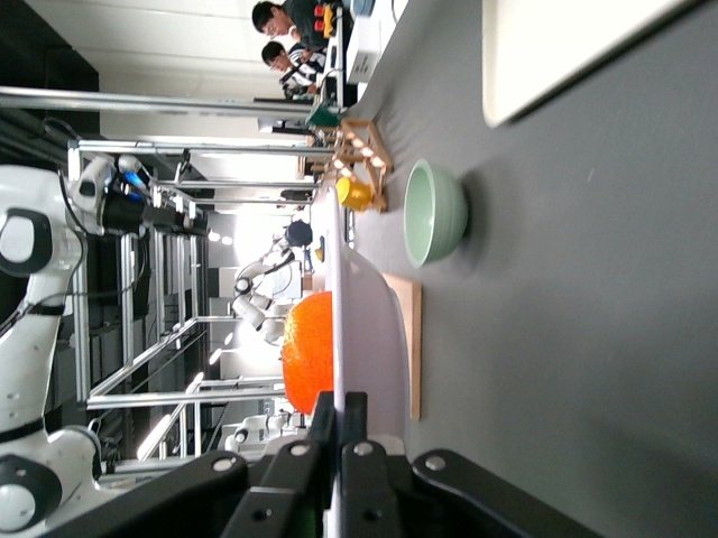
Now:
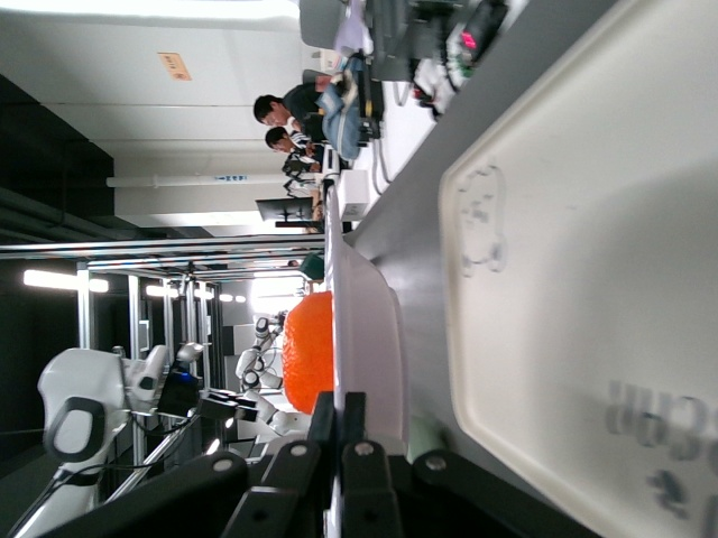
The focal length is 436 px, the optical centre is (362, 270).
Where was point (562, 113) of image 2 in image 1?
out of view
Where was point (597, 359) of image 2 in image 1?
out of view
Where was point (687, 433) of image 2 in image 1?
out of view
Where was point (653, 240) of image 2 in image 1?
out of view
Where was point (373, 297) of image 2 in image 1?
moved
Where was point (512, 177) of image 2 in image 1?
out of view
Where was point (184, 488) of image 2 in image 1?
on the gripper
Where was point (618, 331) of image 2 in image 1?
out of view
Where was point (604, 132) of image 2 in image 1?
out of view
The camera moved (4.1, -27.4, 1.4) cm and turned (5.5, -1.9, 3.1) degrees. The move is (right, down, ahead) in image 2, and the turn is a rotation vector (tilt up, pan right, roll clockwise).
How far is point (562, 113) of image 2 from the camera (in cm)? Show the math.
Match in image 1: out of view, so can't triangulate
Depth ~ 26.8 cm
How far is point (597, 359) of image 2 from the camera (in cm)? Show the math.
Match in image 1: out of view, so can't triangulate
Depth ~ 24.4 cm
